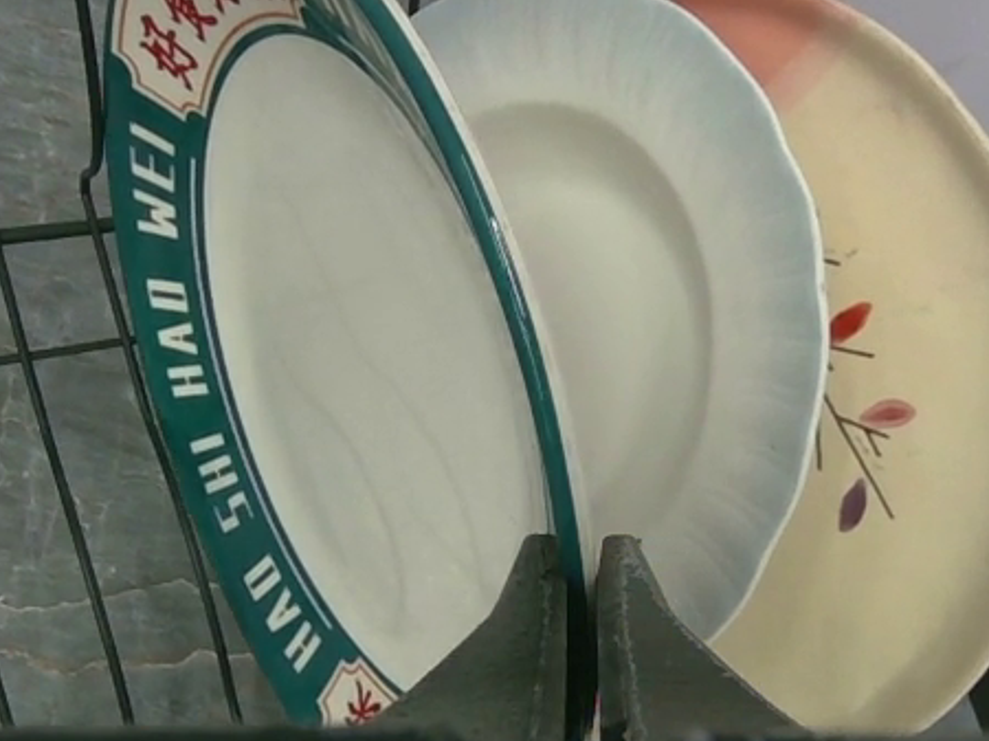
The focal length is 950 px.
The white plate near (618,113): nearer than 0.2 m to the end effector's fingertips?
Yep
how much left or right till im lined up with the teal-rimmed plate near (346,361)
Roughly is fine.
Looks like 0.05 m left.
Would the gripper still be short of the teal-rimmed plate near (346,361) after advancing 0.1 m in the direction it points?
Nope
